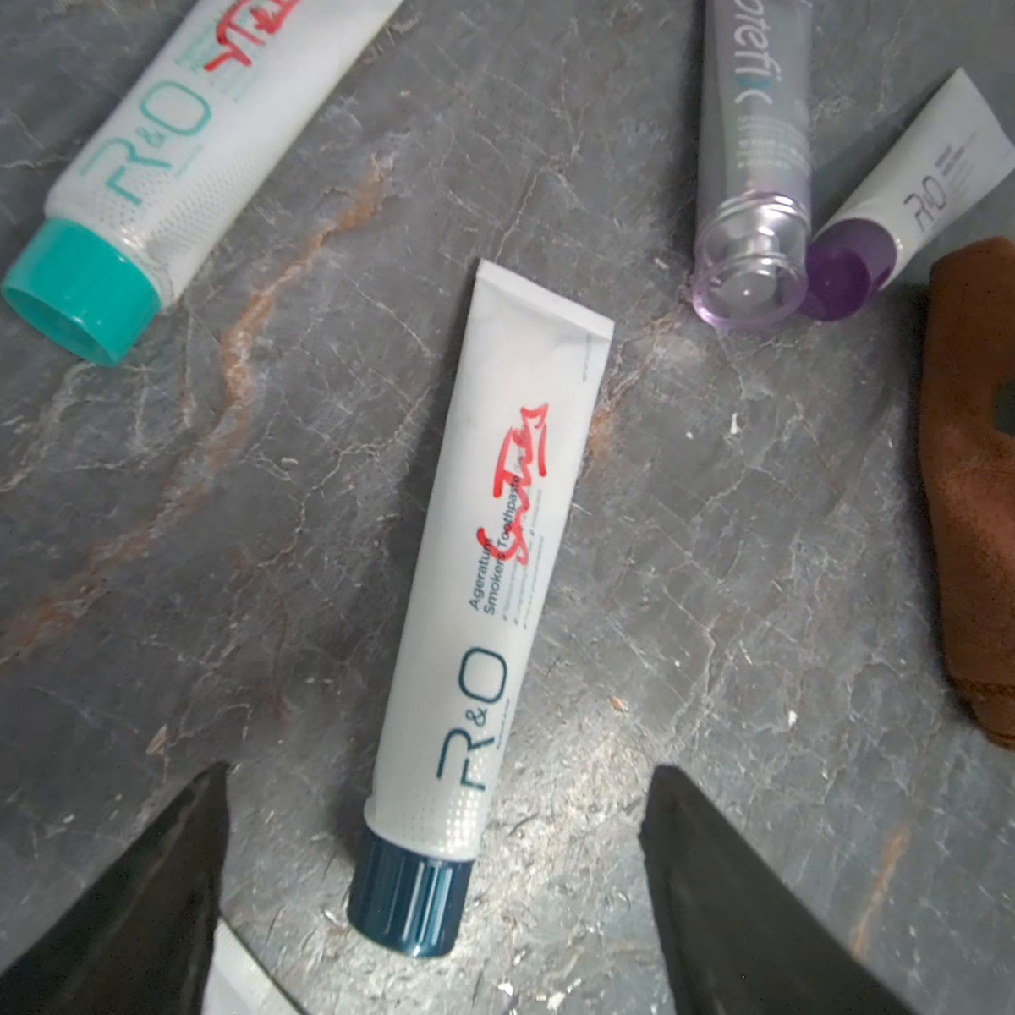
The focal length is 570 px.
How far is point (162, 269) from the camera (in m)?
0.136
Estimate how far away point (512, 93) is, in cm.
19.5
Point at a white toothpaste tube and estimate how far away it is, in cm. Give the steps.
Location: (953, 156)
Opposite edges: (868, 177), (932, 238)
Apparent span = √((932 − 868)² + (238 − 177)²) = 88 px
Actual span ≈ 3.4 cm
Distance = focal length × actual span / apparent span = 570 × 3.4 / 88 = 22.0 cm
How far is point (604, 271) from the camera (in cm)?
19.5
